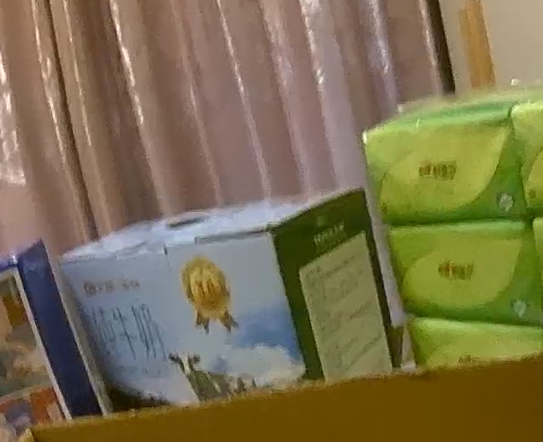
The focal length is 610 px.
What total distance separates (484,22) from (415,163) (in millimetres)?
506

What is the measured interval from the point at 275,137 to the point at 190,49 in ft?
1.007

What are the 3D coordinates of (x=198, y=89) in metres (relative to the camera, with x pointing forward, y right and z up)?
(1.455, -0.180, 0.316)

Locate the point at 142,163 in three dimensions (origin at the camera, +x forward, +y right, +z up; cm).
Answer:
(143.8, -30.2, 14.2)

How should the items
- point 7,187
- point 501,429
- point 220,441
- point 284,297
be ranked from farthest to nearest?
point 7,187
point 284,297
point 220,441
point 501,429

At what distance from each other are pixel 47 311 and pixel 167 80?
1031 millimetres

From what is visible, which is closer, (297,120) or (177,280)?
(177,280)

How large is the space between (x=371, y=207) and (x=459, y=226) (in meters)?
0.079

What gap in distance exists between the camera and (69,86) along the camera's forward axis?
1.399m

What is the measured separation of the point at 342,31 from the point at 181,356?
1017 millimetres

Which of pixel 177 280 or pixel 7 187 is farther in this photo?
pixel 7 187

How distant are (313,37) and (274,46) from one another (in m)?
0.098

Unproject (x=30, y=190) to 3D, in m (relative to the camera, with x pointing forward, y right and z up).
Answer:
(1.524, -0.623, 0.107)

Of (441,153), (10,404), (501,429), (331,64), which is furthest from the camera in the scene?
(331,64)

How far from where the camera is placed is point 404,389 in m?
0.298

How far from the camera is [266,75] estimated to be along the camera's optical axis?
1.391 m

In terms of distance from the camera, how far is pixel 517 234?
1.346 ft

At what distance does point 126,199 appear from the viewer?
56.57 inches

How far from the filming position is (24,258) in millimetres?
478

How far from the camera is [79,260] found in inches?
21.16

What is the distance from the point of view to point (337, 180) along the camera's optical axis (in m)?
1.357

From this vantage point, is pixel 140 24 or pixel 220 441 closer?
pixel 220 441

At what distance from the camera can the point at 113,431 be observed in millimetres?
348
